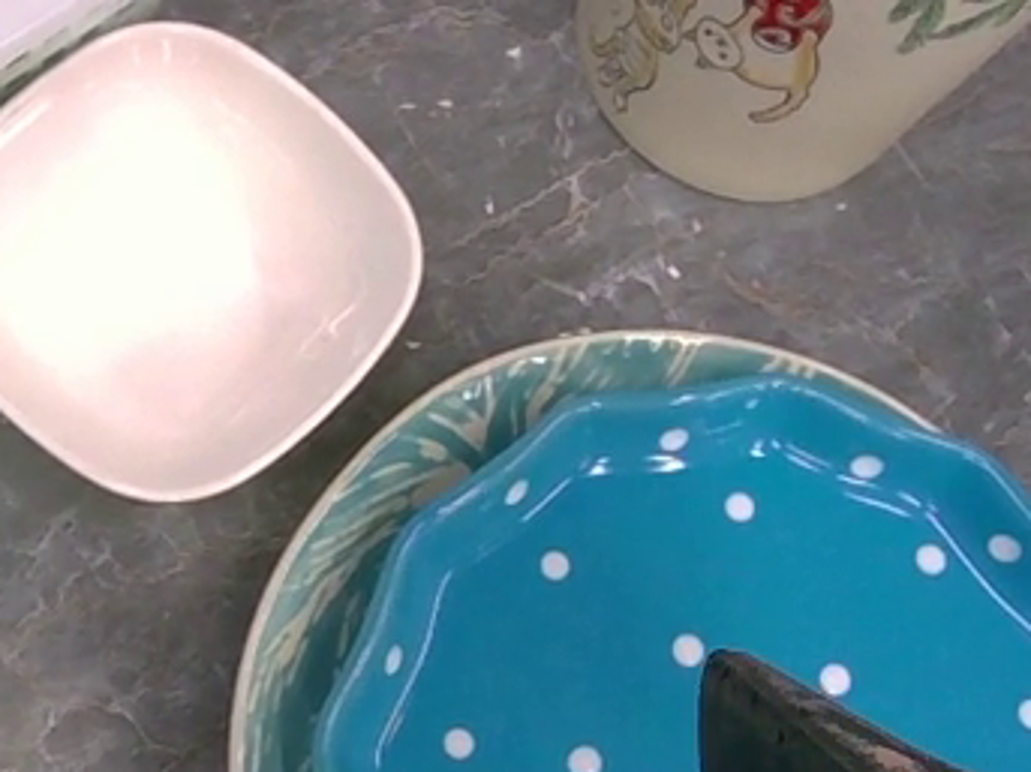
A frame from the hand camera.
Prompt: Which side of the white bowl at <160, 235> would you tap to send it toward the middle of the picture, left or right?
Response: left

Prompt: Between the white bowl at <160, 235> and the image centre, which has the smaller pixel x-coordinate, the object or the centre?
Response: the object

